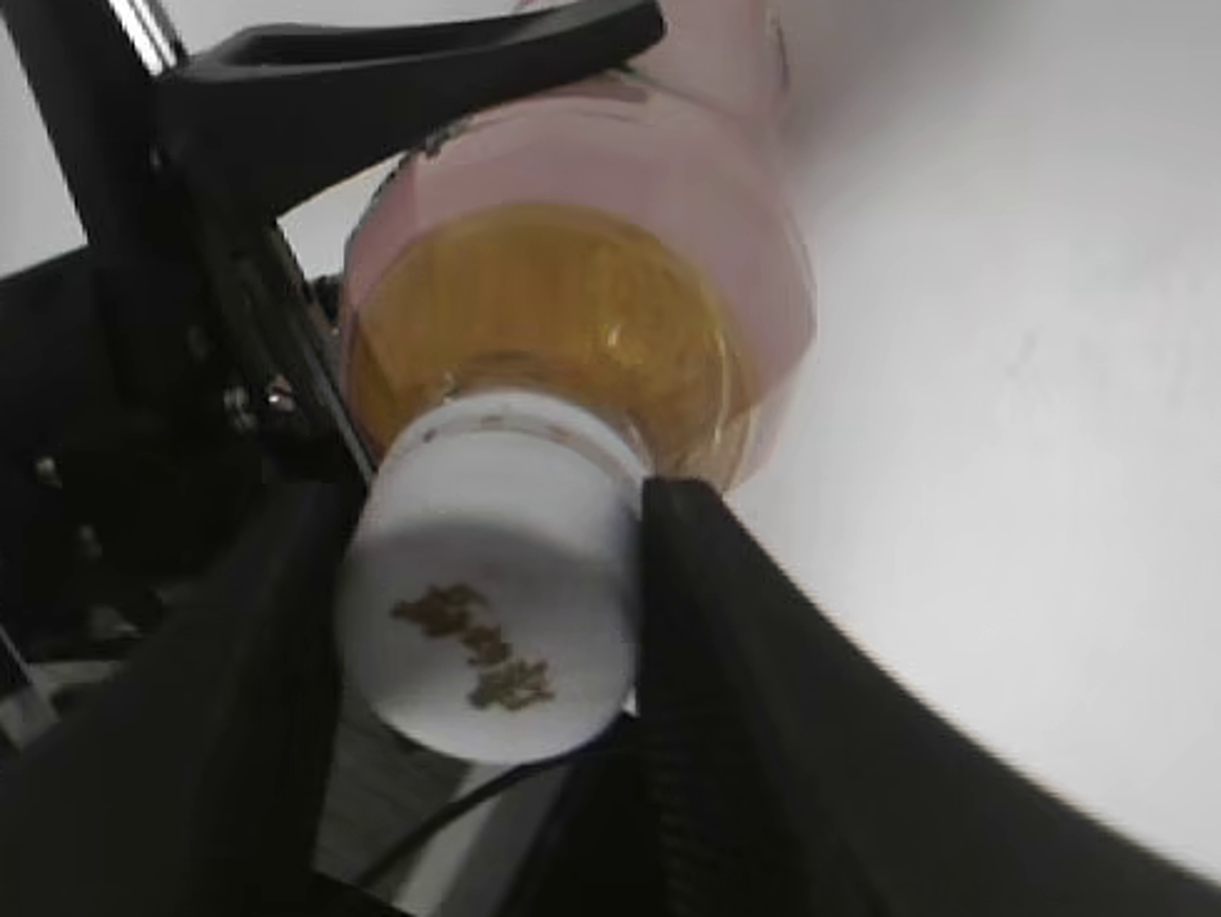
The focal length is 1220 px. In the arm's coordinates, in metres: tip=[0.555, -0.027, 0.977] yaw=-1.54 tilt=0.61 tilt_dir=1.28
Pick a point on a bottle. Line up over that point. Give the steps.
Bottle: at (574, 325)
Spot straight below the gripper: (494, 575)
Error right in the image: about -0.009 m, after correcting for the viewing angle (in raw pixels, the point is right of the landing spot)
Error up in the image: about 0.017 m
Image right, in the arm's axes = (cos(yaw), sin(yaw)) = (cos(-1.54), sin(-1.54)) = (0.031, -1.000)
Image up, in the arm's axes = (-sin(yaw), cos(yaw)) = (1.000, 0.031)
Move = error right * image right + error up * image up = -0.009 * (0.031, -1.000) + 0.017 * (1.000, 0.031) = (0.017, 0.010) m
New position = tip + move = (0.555, -0.027) + (0.017, 0.010) = (0.572, -0.017) m
Length of the move = sqrt(0.017^2 + 0.010^2) = 0.01972 m
Lined up already (within 0.02 m)? 0.01972 < 0.02, so yes
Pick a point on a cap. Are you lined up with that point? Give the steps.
Cap: at (487, 609)
Spot straight below the gripper: (494, 575)
Error right in the image: about 0.002 m
Error up in the image: about -0.001 m
Image right, in the arm's axes = (cos(yaw), sin(yaw)) = (cos(-1.54), sin(-1.54)) = (0.031, -1.000)
Image up, in the arm's axes = (-sin(yaw), cos(yaw)) = (1.000, 0.031)
Move = error right * image right + error up * image up = 0.002 * (0.031, -1.000) + (-0.001) * (1.000, 0.031) = (-0.001, -0.002) m
New position = tip + move = (0.555, -0.027) + (-0.001, -0.002) = (0.554, -0.029) m
Length of the move = sqrt((-0.001)^2 + (-0.002)^2) = 0.002 m
Lined up (within 0.02 m)? 0.002 < 0.02, so yes
